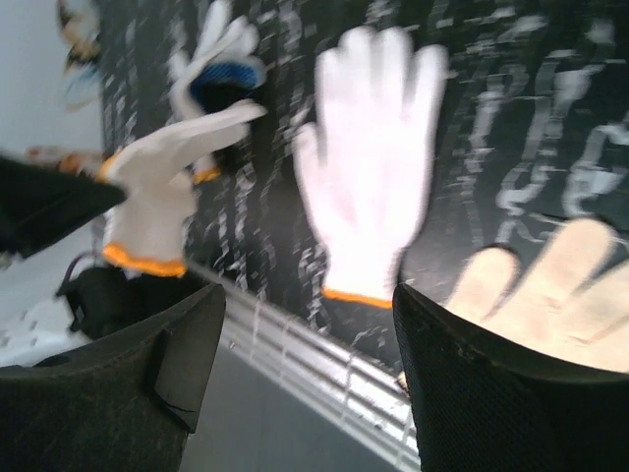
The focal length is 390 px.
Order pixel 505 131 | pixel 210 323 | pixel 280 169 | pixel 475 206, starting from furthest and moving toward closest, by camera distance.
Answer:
pixel 280 169 > pixel 475 206 > pixel 505 131 > pixel 210 323

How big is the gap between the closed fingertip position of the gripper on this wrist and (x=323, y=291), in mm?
229

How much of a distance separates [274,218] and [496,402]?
370 mm

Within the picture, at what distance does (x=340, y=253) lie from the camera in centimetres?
36.1

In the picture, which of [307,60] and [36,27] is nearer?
[307,60]

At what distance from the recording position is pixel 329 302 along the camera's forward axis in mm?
393

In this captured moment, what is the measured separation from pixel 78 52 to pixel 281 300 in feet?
1.918

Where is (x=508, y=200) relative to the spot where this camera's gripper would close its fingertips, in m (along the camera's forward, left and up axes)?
(0.120, -0.138, 0.048)

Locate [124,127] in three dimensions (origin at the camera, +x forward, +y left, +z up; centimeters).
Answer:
(61.2, 30.5, 18.1)

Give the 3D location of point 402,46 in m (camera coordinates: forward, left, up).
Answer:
(0.291, -0.066, 0.147)

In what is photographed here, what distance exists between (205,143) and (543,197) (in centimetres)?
26.5

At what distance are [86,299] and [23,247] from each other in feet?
0.710

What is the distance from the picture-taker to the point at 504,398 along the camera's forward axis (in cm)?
6.4

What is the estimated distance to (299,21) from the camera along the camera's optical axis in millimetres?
358

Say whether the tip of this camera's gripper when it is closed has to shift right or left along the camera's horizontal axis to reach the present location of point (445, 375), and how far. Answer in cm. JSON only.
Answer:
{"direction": "right", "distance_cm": 3.4}

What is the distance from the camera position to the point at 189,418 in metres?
0.107

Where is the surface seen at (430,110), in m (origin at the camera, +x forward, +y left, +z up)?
(0.286, -0.086, 0.096)

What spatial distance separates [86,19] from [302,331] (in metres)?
0.653

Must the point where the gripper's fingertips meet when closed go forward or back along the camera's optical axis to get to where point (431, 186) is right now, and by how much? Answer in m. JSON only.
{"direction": "forward", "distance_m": 0.154}

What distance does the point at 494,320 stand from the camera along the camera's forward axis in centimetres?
28.5

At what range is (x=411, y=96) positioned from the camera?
0.967 feet

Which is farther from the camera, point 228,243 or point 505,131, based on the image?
point 228,243

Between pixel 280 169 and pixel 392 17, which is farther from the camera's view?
pixel 280 169

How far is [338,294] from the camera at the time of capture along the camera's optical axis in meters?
0.367

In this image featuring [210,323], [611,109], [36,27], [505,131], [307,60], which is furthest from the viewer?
[36,27]

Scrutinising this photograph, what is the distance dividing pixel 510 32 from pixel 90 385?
298mm

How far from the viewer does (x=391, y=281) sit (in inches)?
13.03
